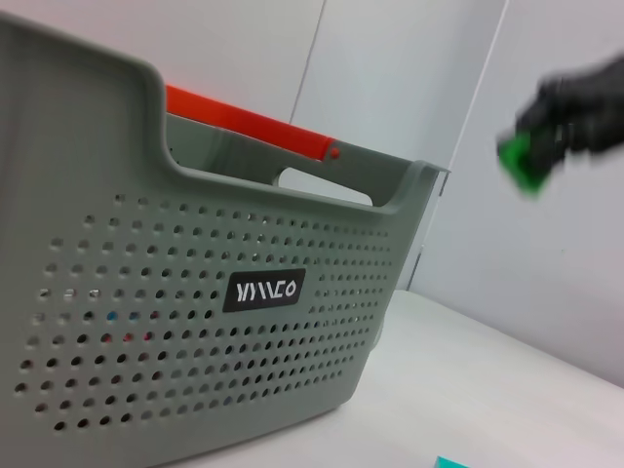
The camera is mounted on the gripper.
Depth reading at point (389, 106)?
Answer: It's roughly 76.9 centimeters from the lens.
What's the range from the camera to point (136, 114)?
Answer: It's 22.6 centimeters away.
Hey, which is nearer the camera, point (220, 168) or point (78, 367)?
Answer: Point (78, 367) is closer to the camera.
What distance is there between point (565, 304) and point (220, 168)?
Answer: 54.5 centimeters
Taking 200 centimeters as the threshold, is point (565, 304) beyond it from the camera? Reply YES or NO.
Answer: NO
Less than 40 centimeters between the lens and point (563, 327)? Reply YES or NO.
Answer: NO
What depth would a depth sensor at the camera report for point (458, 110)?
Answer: Depth: 89.9 centimeters.
